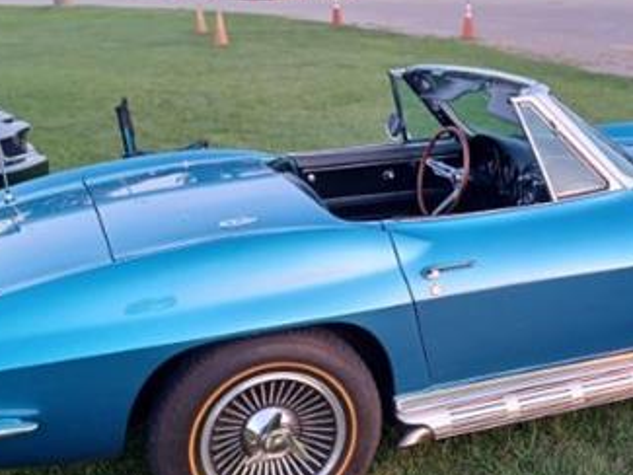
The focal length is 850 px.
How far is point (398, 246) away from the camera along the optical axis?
2.64 m

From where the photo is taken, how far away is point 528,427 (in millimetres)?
3099

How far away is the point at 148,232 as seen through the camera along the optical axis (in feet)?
9.15

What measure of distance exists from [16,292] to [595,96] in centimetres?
922

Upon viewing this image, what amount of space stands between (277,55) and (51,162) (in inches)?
339

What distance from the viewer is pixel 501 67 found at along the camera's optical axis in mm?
14084

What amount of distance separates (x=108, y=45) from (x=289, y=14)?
32.8 feet

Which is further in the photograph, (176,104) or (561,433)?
(176,104)

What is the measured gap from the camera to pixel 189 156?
12.2ft

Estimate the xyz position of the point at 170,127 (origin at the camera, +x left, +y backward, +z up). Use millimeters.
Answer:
(1423, -8951, 1078)

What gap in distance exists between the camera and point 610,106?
969 cm

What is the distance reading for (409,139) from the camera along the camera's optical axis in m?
3.96

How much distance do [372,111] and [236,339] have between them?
7330mm

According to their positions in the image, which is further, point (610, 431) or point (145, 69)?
point (145, 69)

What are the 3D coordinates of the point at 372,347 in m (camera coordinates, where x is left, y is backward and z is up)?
(-0.18, -2.71, -0.35)

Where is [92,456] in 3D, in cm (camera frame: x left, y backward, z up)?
(64, -253, -64)

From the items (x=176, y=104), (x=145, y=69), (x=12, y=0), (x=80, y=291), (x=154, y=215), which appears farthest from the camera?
(x=12, y=0)

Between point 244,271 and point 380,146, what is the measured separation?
157 centimetres

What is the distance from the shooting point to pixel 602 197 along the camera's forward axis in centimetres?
293

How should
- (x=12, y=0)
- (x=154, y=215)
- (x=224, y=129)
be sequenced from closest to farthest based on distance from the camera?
(x=154, y=215), (x=224, y=129), (x=12, y=0)

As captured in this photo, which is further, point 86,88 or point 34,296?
point 86,88

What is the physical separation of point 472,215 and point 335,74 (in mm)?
10033

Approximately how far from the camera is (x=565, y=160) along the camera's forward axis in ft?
9.77
